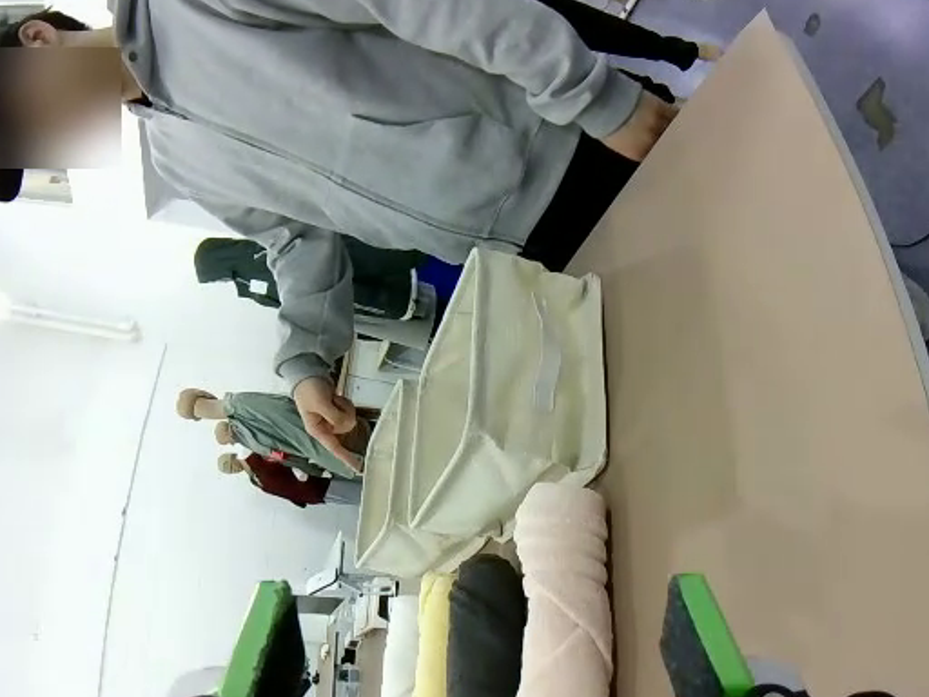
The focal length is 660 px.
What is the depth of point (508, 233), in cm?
77.5
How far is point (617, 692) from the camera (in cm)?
48.6
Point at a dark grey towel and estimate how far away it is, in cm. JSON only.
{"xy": [487, 599], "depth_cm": 66.3}
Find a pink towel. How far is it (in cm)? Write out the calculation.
Location: (559, 530)
Opposite edges: (528, 618), (610, 618)
Span in pixels = 610 − 528 = 82 px
True span ≈ 6.5 cm
Distance = focal length × true span ÷ span in pixels = 660 × 6.5 ÷ 82 = 52.3 cm
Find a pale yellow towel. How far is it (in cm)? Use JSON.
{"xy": [427, 681], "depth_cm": 78.8}
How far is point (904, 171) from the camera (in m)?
1.164
